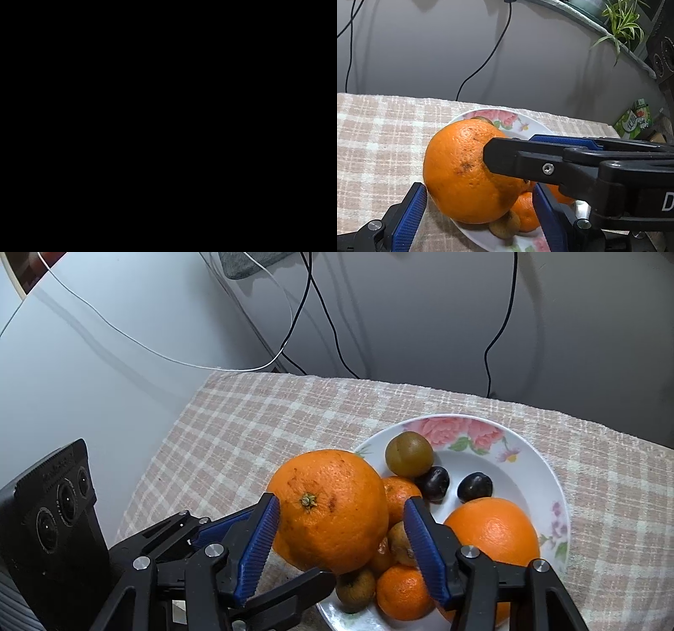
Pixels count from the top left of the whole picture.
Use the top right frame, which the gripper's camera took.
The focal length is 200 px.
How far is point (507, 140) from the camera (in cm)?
9.4
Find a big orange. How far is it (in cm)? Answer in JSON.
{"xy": [466, 174], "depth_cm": 10.8}
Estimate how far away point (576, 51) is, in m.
0.43
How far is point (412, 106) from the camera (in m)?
0.25
